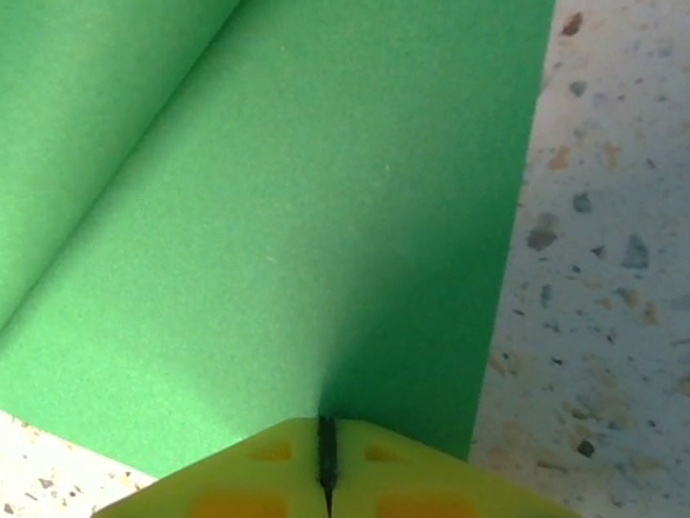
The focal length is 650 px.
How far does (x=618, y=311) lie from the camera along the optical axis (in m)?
0.073

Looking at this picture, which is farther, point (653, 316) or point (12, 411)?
point (12, 411)

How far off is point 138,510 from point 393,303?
37 millimetres

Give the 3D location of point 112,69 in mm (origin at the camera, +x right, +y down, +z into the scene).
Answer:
(-28, -23, 74)

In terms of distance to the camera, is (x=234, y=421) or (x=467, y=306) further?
(x=234, y=421)

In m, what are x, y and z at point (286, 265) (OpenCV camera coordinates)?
(-0.008, 0.001, 0.086)

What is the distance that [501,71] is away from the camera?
2.66 inches

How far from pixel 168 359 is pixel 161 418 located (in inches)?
0.48

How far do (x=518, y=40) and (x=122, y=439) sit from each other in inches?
3.62

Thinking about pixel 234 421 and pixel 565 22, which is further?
pixel 234 421

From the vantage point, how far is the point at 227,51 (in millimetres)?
77

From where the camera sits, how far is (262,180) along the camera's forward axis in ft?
0.270

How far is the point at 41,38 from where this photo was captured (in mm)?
72

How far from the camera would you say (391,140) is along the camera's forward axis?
0.244 ft

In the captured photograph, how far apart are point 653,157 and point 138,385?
3.26 inches

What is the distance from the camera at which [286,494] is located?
0.235 ft

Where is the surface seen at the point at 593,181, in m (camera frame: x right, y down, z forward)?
(0.026, -0.008, 0.069)

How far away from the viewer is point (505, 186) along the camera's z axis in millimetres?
72

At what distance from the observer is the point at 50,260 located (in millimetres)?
100

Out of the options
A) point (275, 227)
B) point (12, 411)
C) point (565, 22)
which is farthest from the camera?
point (12, 411)

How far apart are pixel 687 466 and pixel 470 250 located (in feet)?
0.114

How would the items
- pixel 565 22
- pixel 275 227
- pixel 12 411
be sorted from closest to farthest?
pixel 565 22
pixel 275 227
pixel 12 411
